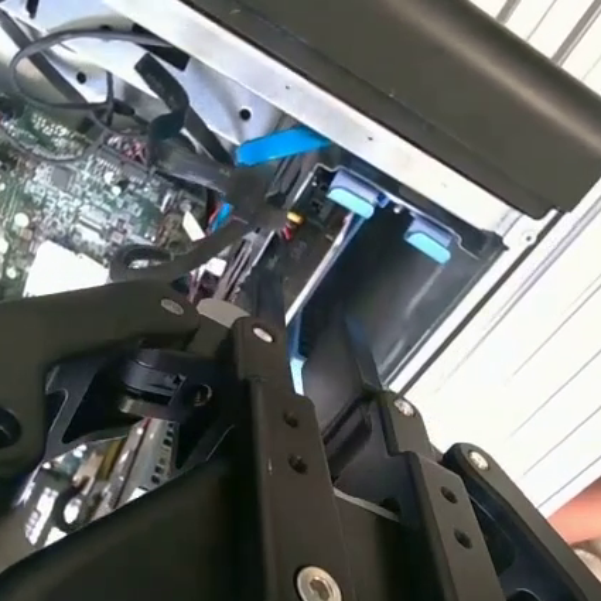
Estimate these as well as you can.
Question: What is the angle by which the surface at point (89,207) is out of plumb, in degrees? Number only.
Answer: 88

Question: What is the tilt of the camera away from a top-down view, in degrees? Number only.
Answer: 29

